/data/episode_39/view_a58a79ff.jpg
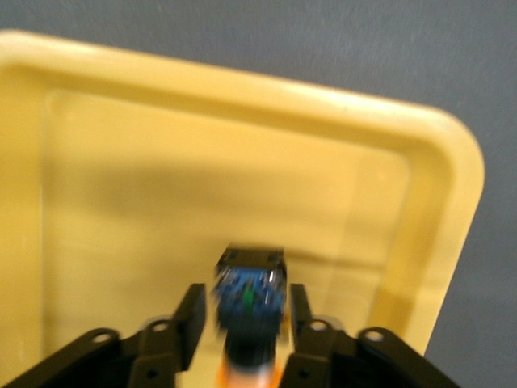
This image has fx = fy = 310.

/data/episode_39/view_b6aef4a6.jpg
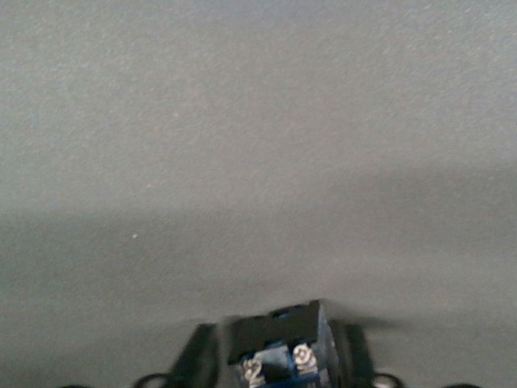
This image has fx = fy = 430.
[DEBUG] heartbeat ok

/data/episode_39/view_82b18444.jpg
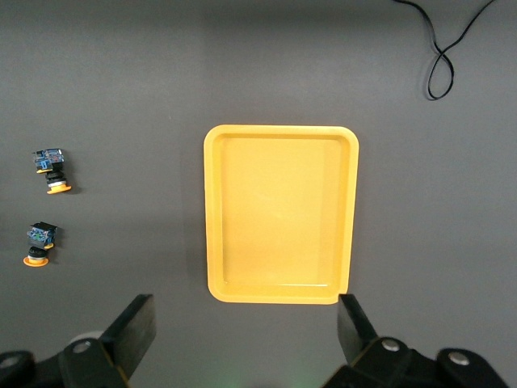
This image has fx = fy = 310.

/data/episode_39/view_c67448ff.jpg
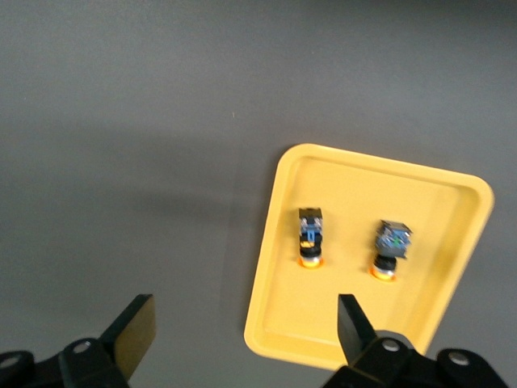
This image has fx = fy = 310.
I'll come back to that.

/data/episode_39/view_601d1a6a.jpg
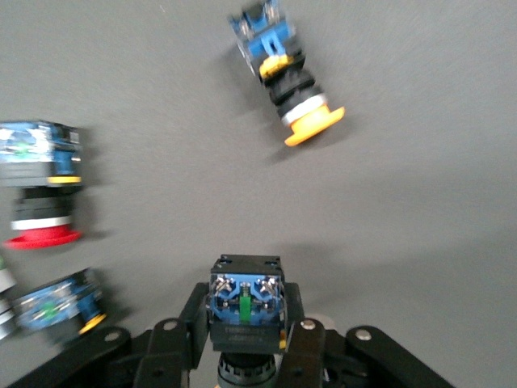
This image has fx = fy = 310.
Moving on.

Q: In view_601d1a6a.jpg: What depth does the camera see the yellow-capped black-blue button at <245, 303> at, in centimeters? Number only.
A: 13.5
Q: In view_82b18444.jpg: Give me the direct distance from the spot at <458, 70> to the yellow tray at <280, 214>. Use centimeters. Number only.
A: 38.9
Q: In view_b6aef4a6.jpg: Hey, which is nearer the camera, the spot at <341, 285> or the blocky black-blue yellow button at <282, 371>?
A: blocky black-blue yellow button at <282, 371>
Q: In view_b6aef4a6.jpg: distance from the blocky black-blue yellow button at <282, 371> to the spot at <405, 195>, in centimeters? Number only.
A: 7.3
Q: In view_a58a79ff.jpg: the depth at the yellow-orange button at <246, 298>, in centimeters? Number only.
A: 13.8
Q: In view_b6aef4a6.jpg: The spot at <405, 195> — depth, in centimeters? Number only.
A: 14.9
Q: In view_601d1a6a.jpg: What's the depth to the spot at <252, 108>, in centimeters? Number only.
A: 20.1
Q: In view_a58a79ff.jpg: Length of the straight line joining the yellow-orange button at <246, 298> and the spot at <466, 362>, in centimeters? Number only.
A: 16.9
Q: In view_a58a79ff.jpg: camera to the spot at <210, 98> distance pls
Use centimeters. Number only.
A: 15.6
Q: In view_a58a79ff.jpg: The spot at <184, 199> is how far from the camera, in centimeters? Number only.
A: 18.7
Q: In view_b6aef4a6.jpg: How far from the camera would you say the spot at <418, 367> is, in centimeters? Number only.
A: 15.7
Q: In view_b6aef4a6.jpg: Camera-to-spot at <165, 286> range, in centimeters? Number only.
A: 16.5
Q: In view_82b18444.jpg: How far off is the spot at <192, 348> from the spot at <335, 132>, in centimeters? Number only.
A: 52.3
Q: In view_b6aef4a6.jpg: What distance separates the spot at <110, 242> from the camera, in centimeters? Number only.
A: 16.5
